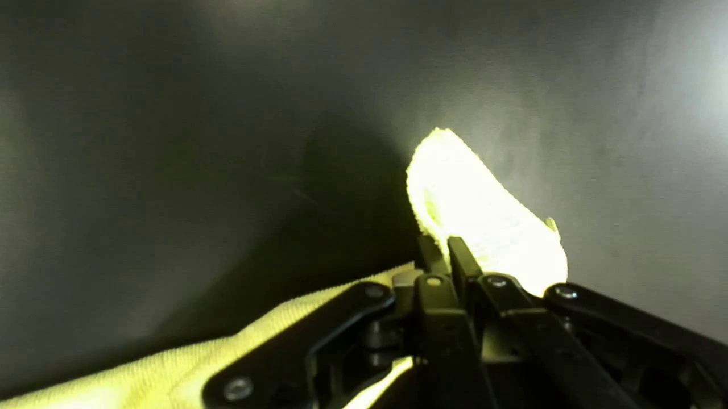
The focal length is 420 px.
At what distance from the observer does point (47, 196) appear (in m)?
0.17

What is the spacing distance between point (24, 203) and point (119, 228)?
0.04m

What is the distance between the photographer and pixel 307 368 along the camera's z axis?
0.10 meters

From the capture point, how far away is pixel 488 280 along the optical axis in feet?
0.42

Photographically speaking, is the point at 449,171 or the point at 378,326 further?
the point at 449,171

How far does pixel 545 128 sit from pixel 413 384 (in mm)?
184

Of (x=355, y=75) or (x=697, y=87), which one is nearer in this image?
(x=355, y=75)

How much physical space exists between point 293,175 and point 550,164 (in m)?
0.14

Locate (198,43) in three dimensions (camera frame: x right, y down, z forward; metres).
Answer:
(-0.069, -0.068, 0.174)

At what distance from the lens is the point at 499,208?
7.23 inches

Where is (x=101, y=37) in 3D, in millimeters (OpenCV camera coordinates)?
(-104, -67, 164)

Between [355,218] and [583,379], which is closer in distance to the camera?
[583,379]

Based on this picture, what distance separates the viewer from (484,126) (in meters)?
0.22

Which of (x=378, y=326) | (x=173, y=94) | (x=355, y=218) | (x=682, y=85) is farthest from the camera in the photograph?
(x=682, y=85)

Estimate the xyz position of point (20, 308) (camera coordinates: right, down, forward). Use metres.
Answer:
(-0.147, 0.043, 0.179)

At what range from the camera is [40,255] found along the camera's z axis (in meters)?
0.18

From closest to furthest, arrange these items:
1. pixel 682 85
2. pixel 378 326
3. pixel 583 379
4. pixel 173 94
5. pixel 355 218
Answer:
pixel 583 379 → pixel 378 326 → pixel 173 94 → pixel 355 218 → pixel 682 85

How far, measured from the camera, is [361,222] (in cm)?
21.2

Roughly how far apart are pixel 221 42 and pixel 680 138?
26.5 centimetres

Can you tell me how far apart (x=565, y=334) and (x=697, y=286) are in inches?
10.61

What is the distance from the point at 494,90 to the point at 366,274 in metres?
0.12

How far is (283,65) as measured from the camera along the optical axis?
18.5cm

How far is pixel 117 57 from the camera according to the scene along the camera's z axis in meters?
0.17
